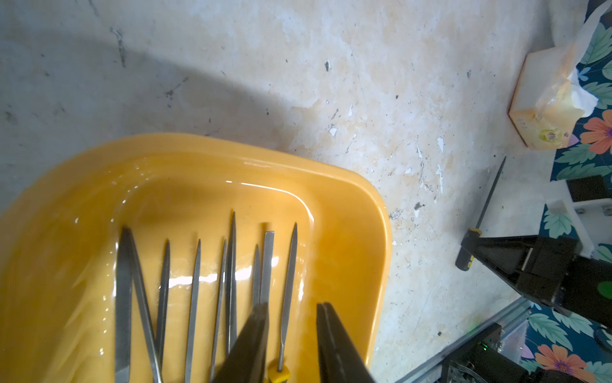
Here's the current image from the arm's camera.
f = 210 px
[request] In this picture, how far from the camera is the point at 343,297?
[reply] That's 15.2 centimeters.
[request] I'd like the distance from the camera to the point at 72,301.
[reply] It's about 10.1 centimeters away.
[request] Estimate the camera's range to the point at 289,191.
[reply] 16.5 centimeters, roughly.
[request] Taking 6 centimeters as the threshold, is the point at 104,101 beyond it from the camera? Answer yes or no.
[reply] Yes.
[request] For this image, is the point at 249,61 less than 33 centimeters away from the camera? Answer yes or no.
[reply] Yes.
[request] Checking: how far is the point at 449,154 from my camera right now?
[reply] That's 26.7 centimeters.
